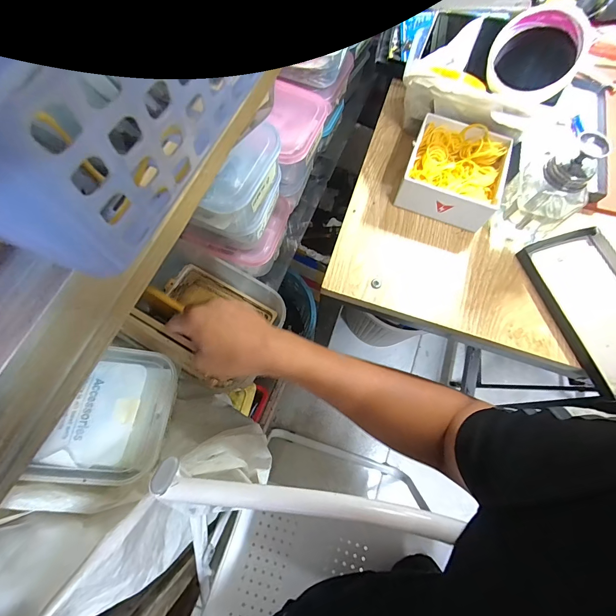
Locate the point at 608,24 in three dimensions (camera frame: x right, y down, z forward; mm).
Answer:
(438, -413, 457)

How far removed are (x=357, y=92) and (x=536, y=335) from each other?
0.581 meters

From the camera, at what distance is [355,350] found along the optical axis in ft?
3.525

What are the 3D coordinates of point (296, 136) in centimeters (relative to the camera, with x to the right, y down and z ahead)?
(-1.7, -24.9, 47.3)

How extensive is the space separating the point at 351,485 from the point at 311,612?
0.572 m

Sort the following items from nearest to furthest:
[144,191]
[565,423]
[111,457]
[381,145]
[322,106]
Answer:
[144,191] → [565,423] → [111,457] → [381,145] → [322,106]

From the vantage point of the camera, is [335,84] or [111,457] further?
[335,84]

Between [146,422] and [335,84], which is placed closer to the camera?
[146,422]

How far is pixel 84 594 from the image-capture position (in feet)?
0.803

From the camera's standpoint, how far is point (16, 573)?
26.9cm

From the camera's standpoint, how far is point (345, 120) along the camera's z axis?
0.652 meters

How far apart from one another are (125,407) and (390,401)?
10.99 inches

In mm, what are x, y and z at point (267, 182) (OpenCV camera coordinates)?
(-48, -149, 391)

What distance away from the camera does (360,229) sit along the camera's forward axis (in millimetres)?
371

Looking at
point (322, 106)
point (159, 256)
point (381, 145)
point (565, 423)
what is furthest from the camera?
point (322, 106)

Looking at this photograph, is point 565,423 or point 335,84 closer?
point 565,423

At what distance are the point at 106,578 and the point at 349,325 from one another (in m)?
0.873

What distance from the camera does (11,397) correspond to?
0.329ft

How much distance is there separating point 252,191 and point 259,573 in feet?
1.850

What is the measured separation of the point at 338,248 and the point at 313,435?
786mm

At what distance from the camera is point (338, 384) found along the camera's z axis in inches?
13.65

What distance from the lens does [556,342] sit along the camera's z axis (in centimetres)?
33.1

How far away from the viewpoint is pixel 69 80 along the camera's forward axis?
0.055m
